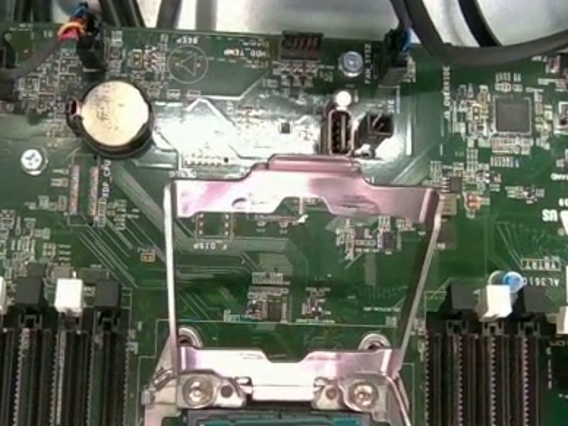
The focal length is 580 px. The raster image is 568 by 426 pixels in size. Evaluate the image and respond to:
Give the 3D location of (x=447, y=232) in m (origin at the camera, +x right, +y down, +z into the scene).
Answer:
(0.049, 0.006, 0.180)

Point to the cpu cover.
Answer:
[302,196]

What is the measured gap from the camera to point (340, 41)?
0.616 feet

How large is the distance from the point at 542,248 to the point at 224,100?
10.8cm

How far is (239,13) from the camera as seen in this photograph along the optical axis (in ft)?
0.66

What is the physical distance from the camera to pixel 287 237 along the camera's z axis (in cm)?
17.4

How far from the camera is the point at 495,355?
0.556ft

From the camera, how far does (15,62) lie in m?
0.17

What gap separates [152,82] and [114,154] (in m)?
0.03

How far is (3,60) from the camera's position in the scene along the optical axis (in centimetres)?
16.8

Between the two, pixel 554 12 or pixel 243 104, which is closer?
pixel 243 104

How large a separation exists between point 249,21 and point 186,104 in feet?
0.14

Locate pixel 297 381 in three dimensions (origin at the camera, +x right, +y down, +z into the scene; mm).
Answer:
(4, 47, 160)

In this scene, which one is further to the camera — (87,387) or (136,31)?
(136,31)

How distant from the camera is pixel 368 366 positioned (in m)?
0.17

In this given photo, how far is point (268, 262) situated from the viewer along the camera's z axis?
172 millimetres

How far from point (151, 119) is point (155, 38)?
2.7 centimetres

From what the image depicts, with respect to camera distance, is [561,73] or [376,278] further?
[561,73]
